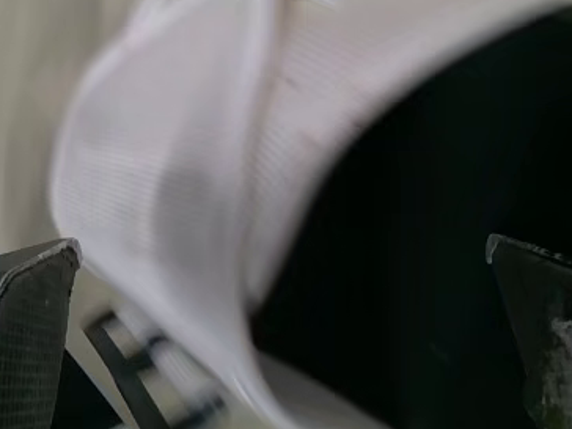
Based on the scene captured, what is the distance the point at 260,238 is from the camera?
0.337 ft

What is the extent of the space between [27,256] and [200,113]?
4.3cm

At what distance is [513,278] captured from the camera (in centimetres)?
9.6

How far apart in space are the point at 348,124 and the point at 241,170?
0.02 m

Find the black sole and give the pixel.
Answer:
[484,186]

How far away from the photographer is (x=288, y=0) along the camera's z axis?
0.11 metres

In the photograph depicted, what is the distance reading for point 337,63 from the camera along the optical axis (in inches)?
3.88

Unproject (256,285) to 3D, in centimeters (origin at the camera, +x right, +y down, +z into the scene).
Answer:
(-0.5, 1.2, 10.4)

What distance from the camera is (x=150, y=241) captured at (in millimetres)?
123

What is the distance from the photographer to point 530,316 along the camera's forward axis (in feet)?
0.30

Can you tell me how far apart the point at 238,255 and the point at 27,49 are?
0.957 ft

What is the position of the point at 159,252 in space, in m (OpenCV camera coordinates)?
(-0.025, 0.007, 0.120)

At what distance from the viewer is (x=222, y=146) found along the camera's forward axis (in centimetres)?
10.7

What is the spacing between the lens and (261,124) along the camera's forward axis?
0.339ft
